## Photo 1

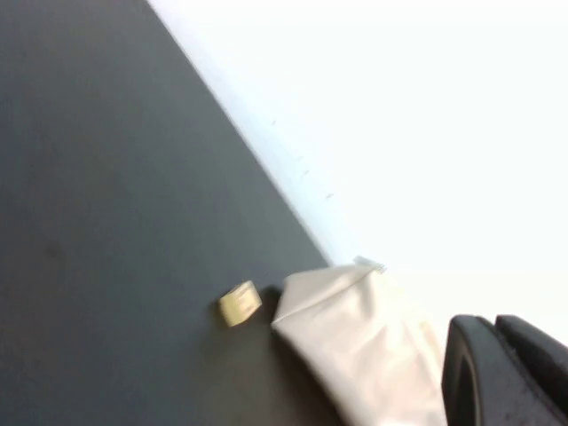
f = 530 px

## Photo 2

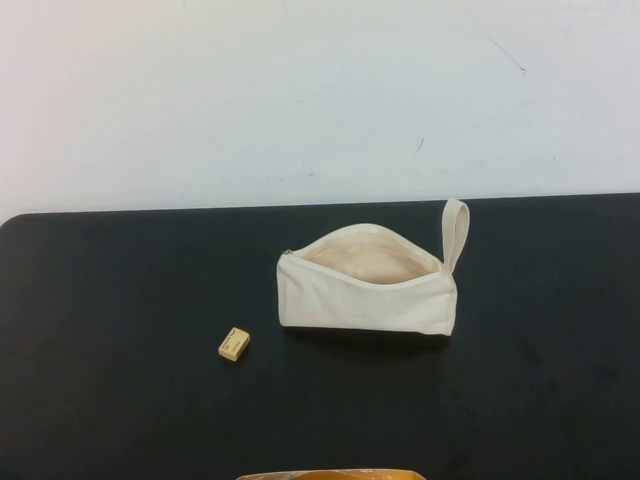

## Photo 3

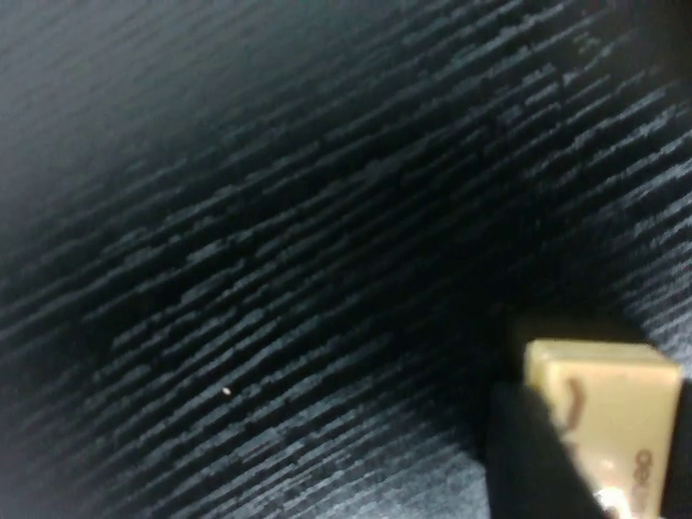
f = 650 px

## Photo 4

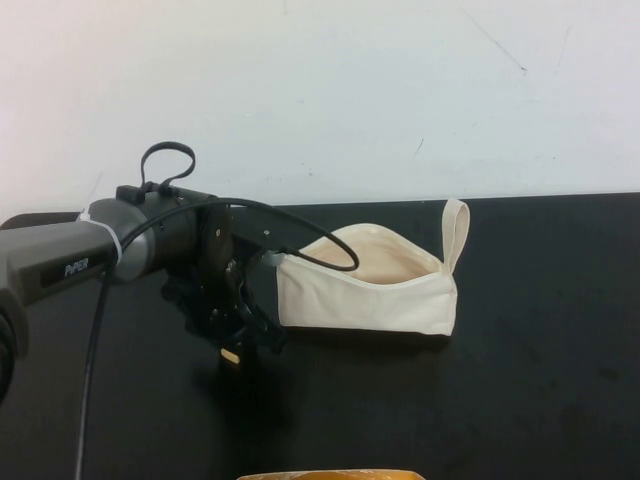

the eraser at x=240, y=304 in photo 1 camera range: 38.3 cm
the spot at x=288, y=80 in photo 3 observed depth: 11.2 cm
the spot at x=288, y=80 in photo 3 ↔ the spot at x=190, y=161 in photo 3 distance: 2.2 cm
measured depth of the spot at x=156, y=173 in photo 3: 11.5 cm
